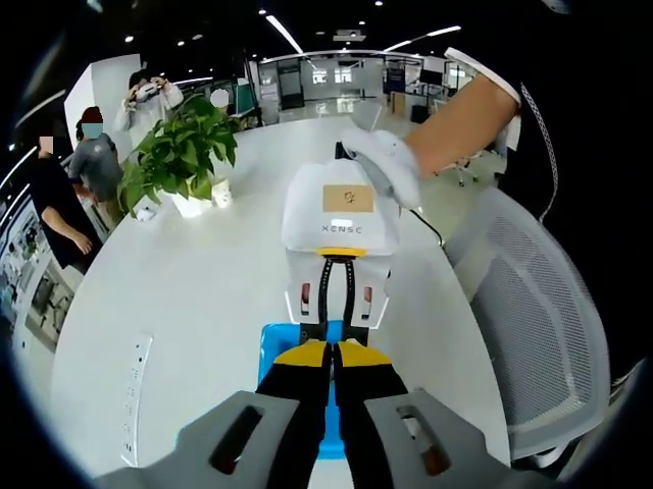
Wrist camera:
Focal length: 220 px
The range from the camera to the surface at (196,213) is 55 cm.
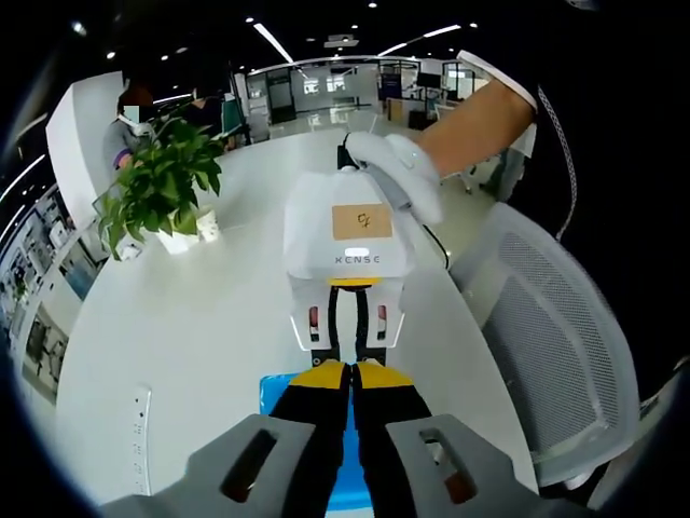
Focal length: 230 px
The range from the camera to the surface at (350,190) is 10 cm.
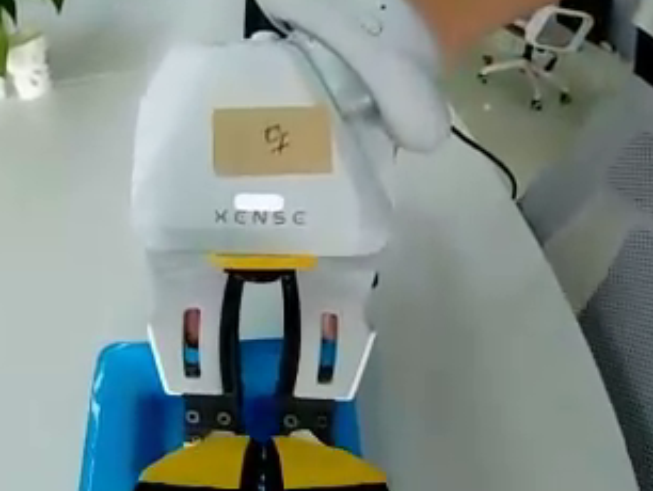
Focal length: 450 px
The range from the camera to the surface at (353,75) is 10 cm.
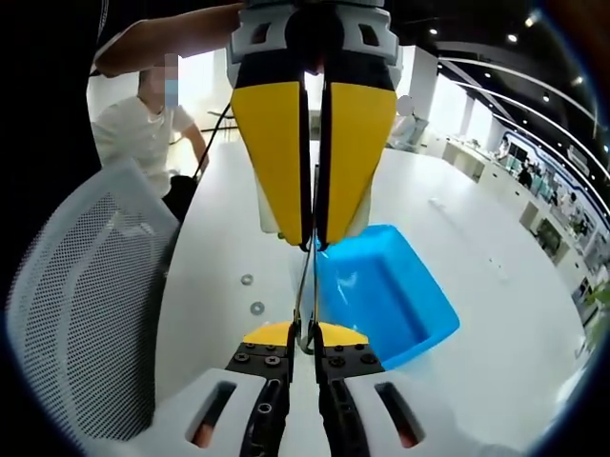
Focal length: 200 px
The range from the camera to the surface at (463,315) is 21 cm.
